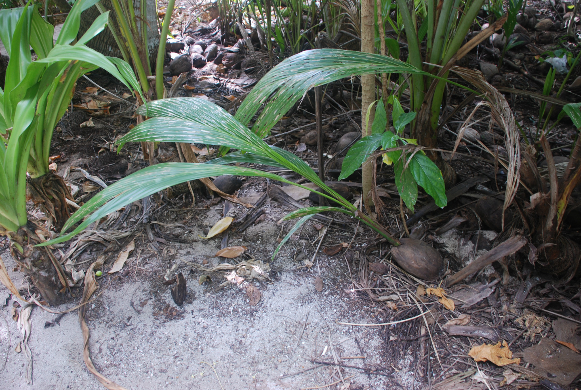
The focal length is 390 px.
Input: Can I get the width of the small green plant seen at (398, 156)? Give it in metres. Digits only.
Output: 0.51
Input: The yellowed leaf seen at (494, 354) — how wide is it in reality? Give it in metres. Digits only.
Output: 0.09
Input: which of the yellowed leaf seen at (494, 354) and the broad green leaf seen at (147, 188) does the camera see from farther away
Output: yellowed leaf
Input: Determine the physical width of the fallen stick seen at (488, 258). Give it in metres. Digits only.
Output: 0.06
